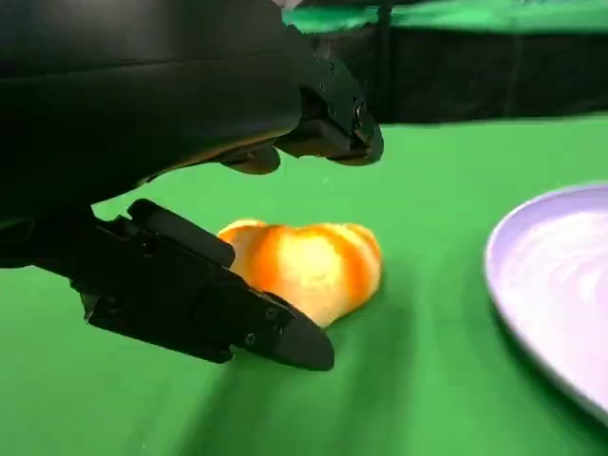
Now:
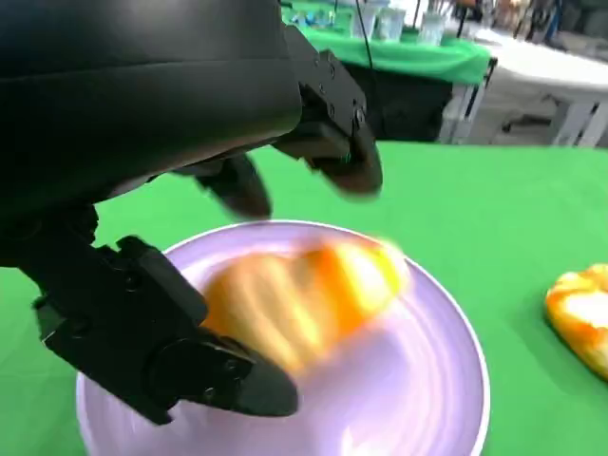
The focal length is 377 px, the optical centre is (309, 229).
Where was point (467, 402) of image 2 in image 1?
out of view
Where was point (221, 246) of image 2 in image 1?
[564, 207]
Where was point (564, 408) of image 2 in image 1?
out of view
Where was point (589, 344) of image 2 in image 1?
out of view
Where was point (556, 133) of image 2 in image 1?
out of view
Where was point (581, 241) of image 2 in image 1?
out of view
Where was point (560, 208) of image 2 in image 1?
out of view
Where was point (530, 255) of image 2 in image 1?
out of view
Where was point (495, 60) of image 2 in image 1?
out of view
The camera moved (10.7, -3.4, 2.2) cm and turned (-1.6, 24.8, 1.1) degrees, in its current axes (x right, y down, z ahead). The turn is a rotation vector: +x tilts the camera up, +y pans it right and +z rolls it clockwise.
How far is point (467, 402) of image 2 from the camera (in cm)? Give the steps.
In image 1: out of view, so can't triangulate
Estimated depth ≈ 17.6 cm
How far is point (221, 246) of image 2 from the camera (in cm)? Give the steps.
In image 1: (564, 207)
Lens distortion: small
With the camera's turn undone = (564, 207) rotated by (1.6, -24.8, -1.1) degrees = (370, 198)
Disparity in x = 370 − 221 = 149 px
Pixels from centre = 370 − 309 = 61 px
Depth = (focal length × move right − pixels from centre × move ahead) / disparity = (377 × 10.7 − 61 × 2.2) / 149 = (4033.9 − 134.2) / 149 = 3899.7 / 149 = 26.2 cm
